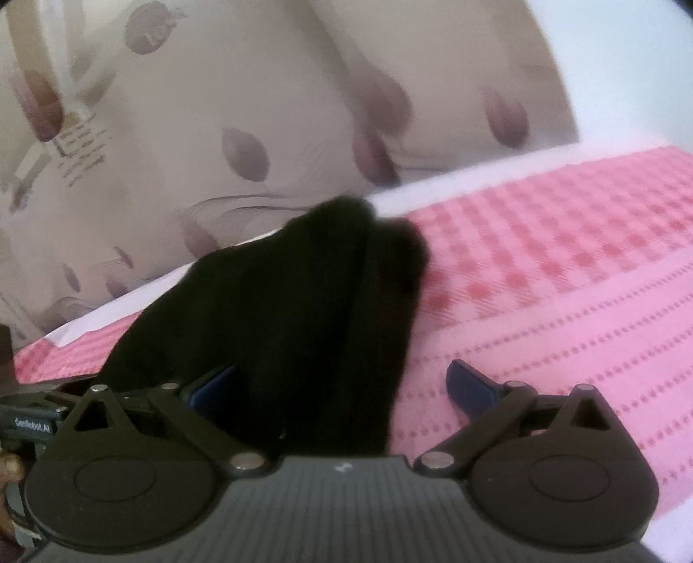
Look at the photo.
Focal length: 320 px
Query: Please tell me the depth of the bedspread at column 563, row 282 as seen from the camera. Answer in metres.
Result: The depth is 0.156m.
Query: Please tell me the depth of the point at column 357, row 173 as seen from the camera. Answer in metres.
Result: The depth is 0.367m.
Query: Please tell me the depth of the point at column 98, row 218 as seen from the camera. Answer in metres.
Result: The depth is 0.417m.
